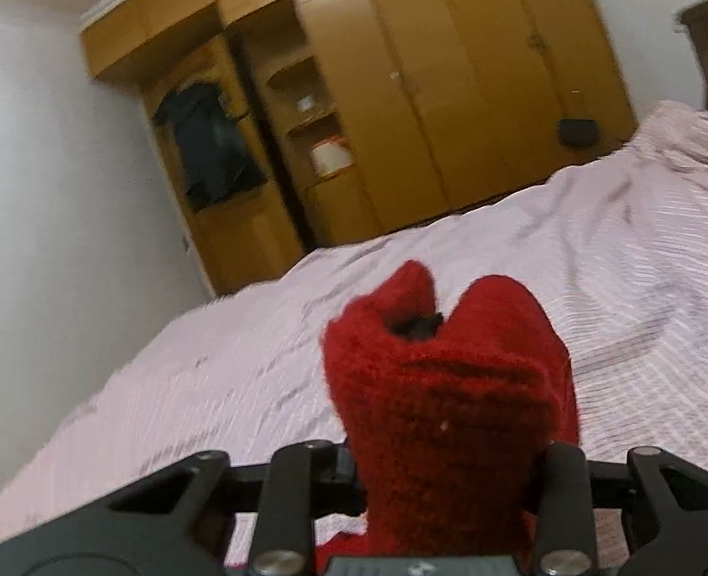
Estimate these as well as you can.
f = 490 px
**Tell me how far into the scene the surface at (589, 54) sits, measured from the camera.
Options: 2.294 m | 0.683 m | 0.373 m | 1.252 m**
2.294 m

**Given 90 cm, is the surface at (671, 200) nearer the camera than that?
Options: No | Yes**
Yes

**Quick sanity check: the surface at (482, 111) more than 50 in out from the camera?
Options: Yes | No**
Yes

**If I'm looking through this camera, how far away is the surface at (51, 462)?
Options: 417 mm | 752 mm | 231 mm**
752 mm

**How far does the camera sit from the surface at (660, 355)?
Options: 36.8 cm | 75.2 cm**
36.8 cm

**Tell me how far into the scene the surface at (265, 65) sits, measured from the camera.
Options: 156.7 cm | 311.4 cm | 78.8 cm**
311.4 cm

